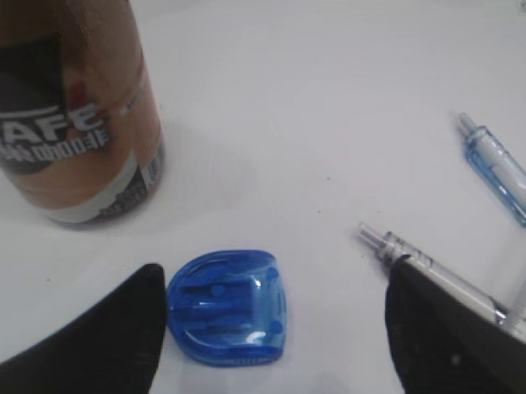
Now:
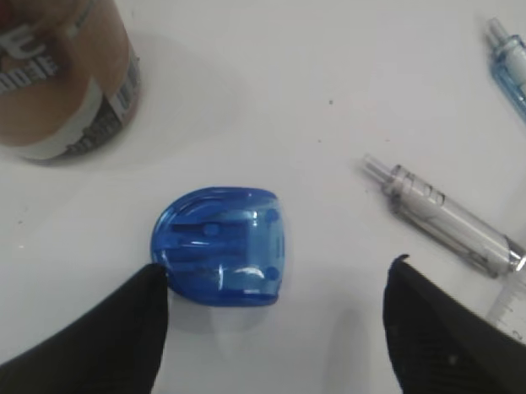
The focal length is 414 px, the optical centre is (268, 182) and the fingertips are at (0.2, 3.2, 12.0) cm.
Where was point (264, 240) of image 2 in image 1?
[267, 297]
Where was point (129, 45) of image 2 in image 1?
[160, 128]
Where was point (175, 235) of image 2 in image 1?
[185, 297]
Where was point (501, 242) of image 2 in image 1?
[486, 303]
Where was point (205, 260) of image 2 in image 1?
[213, 318]
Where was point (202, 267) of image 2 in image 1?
[210, 325]
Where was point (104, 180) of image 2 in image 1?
[125, 244]
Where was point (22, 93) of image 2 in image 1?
[76, 159]
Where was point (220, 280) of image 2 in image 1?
[227, 336]
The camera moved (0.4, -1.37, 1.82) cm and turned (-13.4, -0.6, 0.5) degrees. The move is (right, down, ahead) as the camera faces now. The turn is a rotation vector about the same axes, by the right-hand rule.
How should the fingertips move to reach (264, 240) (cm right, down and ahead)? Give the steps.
Match in image 1: (267, 297)
Lens distortion: small
With the camera's turn undone = (267, 297) rotated by (13.4, 0.6, -0.5) degrees = (272, 197)
Shift in y = 197 - 240 = -43 px
Pixels from centre = 197 - 182 = 15 px
Depth = (focal length * move down - pixels from centre * move ahead) / shift = (414 * (-1.37) - 15 * 1.82) / (-43) = (-567.18 - 27.3) / (-43) = -594.48 / (-43) = 13.8 cm
Right of the camera = (x - centre x) * depth / focal length = (264 - 268) * 13.8 / 414 = -0.1 cm
Down from the camera = (y - centre y) * depth / focal length = (240 - 182) * 13.8 / 414 = 1.9 cm
Offset = (right, down, depth) - fingertips = (-0.1, 1.9, 13.8) - (0.2, 3.2, 12.0) = (-0.3, -1.3, 1.8) cm
If I closed now, would that point be between the fingertips? no
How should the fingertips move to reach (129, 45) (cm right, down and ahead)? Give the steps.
Match in image 1: (160, 128)
Lens distortion: small
With the camera's turn undone = (160, 128) rotated by (13.4, 0.6, -0.5) degrees = (157, 26)
Shift in x = 157 - 129 = 28 px
Pixels from centre = 157 - 268 = -111 px
Depth = (focal length * move right - pixels from centre * move ahead) / shift = (414 * 0.4 - (-111) * 1.82) / 28 = (165.6 - (-202.02)) / 28 = 367.62 / 28 = 13.1 cm
Right of the camera = (x - centre x) * depth / focal length = (129 - 268) * 13.1 / 414 = -4.4 cm
Down from the camera = (y - centre y) * depth / focal length = (45 - 182) * 13.1 / 414 = -4.3 cm
Offset = (right, down, depth) - fingertips = (-4.4, -4.3, 13.1) - (0.2, 3.2, 12.0) = (-4.6, -7.5, 1.1) cm
If I closed now, would that point be between the fingertips? no
